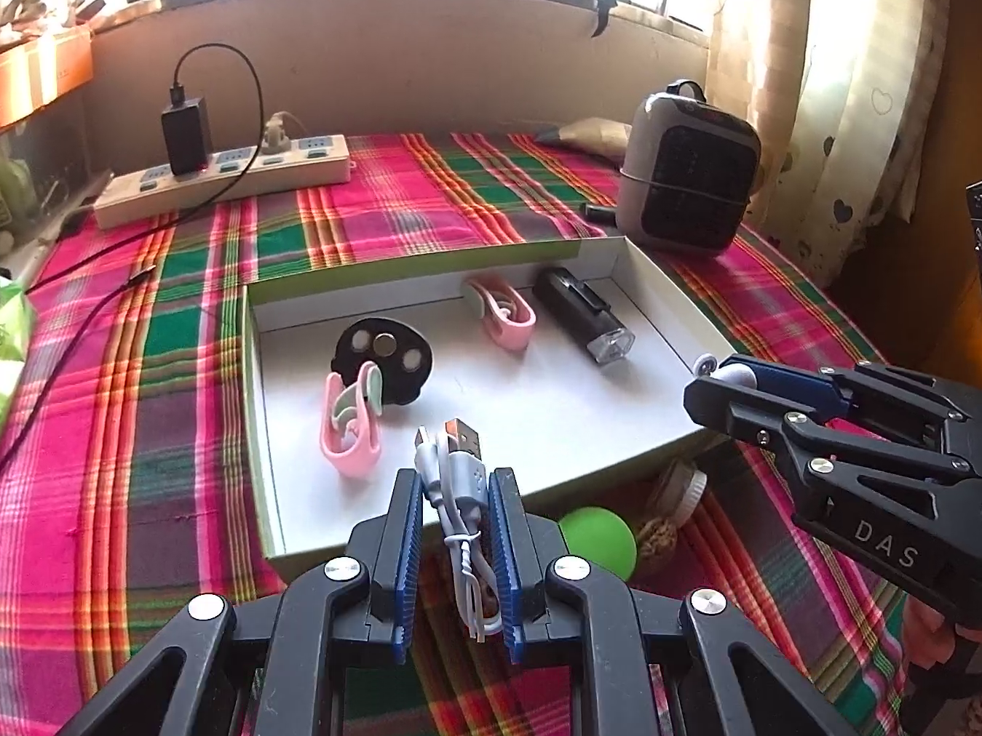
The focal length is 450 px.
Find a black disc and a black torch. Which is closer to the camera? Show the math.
Black disc: at (384, 358), depth ~ 20.7 cm
Black torch: at (584, 314), depth ~ 24.0 cm
Depths: 20.7 < 24.0
Closer to the camera: black disc
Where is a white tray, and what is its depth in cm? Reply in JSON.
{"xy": [643, 427], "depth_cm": 21.5}
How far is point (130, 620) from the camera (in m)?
0.124
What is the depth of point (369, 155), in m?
0.434
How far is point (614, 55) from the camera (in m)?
0.495
